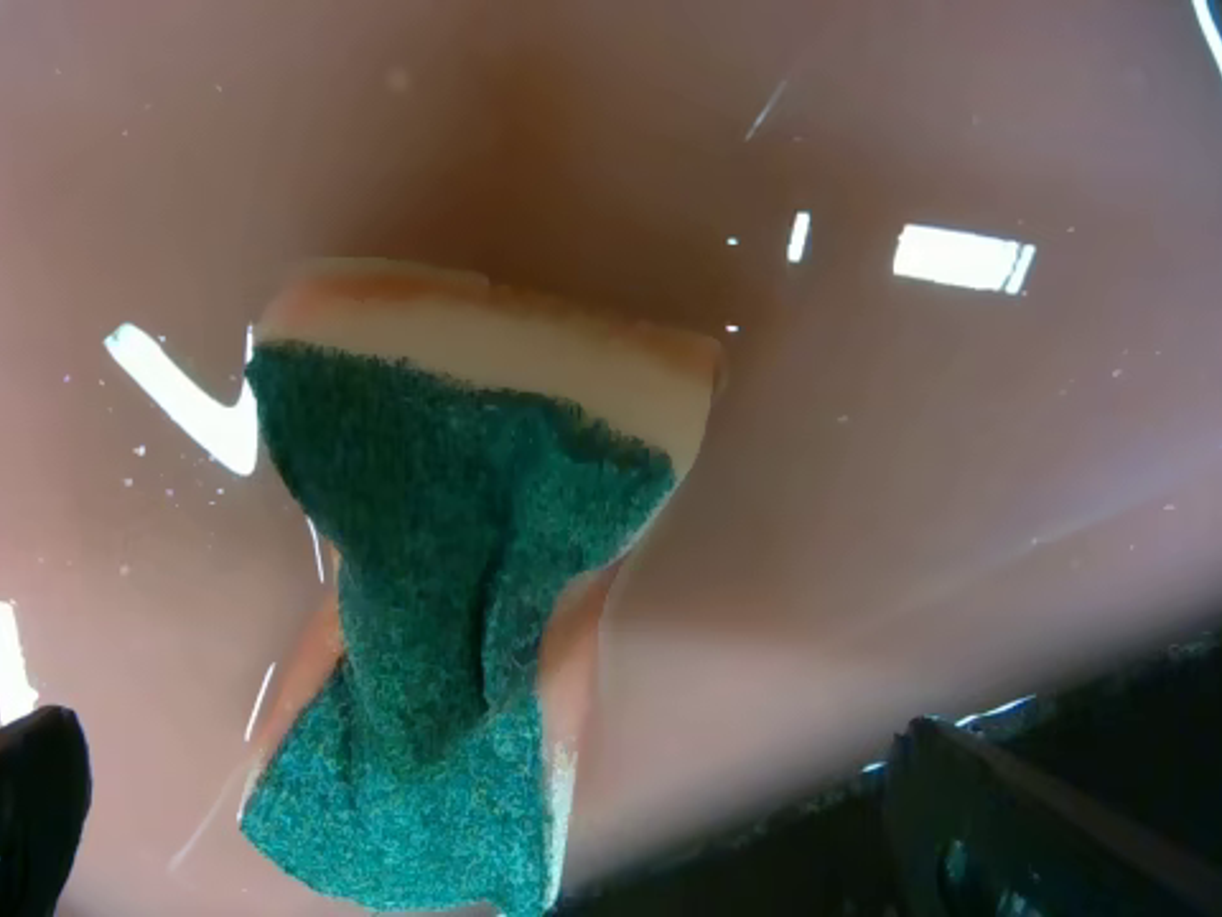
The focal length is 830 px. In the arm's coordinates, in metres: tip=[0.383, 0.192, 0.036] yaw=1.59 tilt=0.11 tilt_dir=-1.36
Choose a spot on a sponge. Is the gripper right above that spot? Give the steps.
Sponge: pixel (434, 635)
Going straight down, the gripper lands at: (488, 707)
Gap right in the picture ≈ -0.007 m
Gap up in the picture ≈ 0.010 m
Picture right, in the arm's axes = (cos(yaw), sin(yaw)) = (cos(1.59), sin(1.59)) = (-0.019, 1.000)
Picture up, in the arm's axes = (-sin(yaw), cos(yaw)) = (-1.000, -0.019)
Move = gap right · picture right + gap up · picture up = -0.007 · (-0.019, 1.000) + 0.010 · (-1.000, -0.019) = (-0.010, -0.007) m
Goal = tip + move = (0.383, 0.192) + (-0.010, -0.007) = (0.373, 0.185) m
Length of the move = √((-0.010)² + (-0.007)²) = 0.012 m
Lined up (within 0.02 m)? 0.012 < 0.02, so yes
